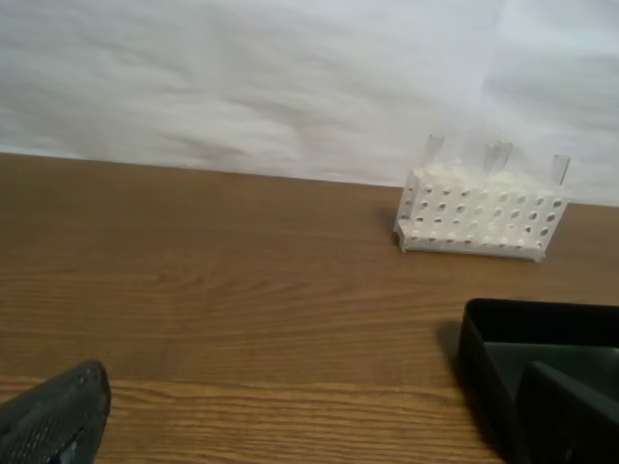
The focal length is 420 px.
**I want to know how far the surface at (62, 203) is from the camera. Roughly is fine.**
49 cm

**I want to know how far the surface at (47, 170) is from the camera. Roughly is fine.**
56 cm

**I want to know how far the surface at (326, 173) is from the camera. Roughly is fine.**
64 cm

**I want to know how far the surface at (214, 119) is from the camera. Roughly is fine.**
59 cm

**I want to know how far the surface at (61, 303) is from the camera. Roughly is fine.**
35 cm

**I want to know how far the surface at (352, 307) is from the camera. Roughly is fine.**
39 cm

